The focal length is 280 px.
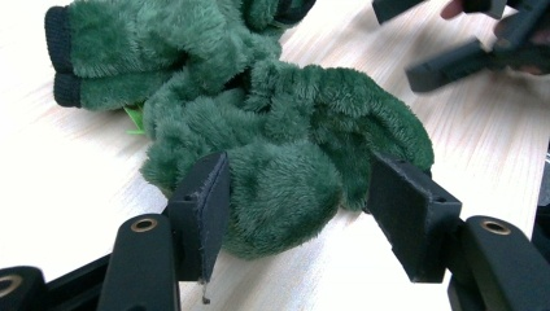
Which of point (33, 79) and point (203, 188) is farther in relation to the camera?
point (33, 79)

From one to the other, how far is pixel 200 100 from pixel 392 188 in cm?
9.8

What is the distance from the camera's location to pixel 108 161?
0.532 ft

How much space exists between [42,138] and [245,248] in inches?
5.53

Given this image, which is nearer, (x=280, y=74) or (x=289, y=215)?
(x=289, y=215)

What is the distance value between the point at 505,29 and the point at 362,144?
0.106m

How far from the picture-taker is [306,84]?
5.41 inches

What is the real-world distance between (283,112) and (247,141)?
0.076 ft

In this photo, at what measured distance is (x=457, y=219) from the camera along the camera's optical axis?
7.1cm

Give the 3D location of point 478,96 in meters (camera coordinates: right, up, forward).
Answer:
(0.172, 0.050, 0.236)

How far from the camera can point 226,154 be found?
9.8 centimetres

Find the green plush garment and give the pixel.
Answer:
(286, 149)

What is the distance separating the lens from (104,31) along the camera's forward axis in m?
0.136

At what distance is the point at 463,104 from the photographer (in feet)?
0.753

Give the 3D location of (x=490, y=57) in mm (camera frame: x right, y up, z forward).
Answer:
(129, 59, 166)

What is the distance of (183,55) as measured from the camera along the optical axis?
0.140 meters

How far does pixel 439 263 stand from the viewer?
0.074 m

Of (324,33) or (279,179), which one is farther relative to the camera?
(324,33)
